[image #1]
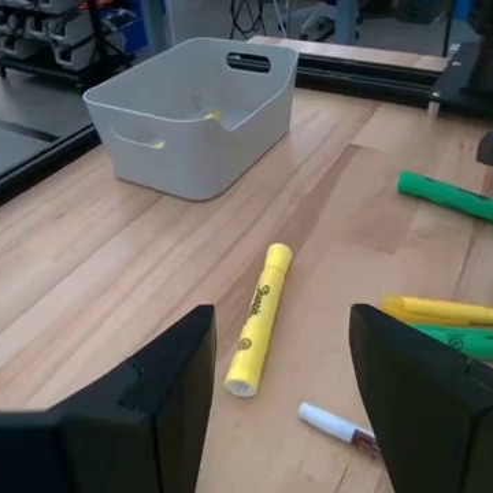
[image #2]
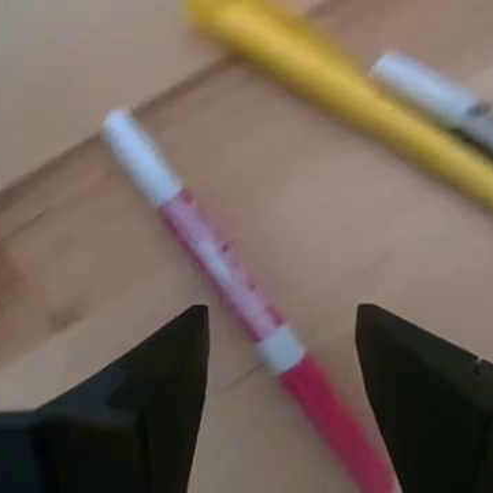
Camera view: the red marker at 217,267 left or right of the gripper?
left
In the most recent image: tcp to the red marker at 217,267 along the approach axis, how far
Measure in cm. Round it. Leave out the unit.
3
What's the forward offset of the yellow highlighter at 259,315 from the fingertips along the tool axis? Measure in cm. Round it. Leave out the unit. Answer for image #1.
15
